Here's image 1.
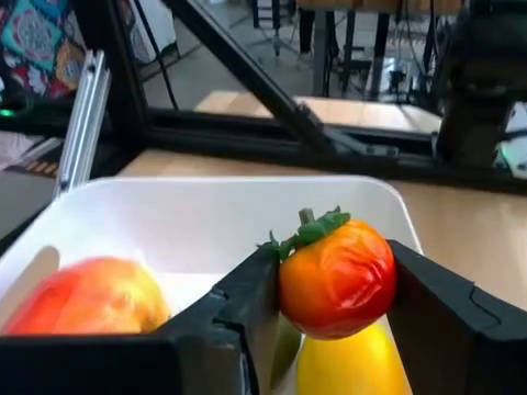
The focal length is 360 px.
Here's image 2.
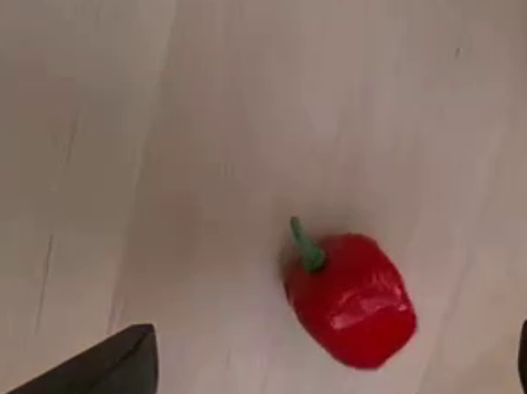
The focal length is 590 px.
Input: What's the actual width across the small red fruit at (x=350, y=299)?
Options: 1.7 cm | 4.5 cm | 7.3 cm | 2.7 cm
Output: 2.7 cm
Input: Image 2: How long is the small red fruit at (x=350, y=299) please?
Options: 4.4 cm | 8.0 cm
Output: 4.4 cm
